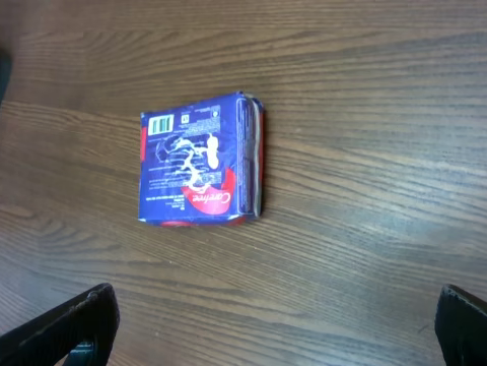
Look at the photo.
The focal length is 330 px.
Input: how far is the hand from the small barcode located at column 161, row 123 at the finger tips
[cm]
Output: 28.4
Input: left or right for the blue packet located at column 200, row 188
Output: left
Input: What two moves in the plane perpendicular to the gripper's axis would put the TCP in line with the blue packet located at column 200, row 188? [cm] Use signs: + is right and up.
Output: [-7.1, -6.3]
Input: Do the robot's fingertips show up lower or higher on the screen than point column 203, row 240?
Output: lower
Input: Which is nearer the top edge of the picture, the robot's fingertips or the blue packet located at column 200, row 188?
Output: the blue packet located at column 200, row 188
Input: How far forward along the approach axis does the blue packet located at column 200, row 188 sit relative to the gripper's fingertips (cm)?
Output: 20.5
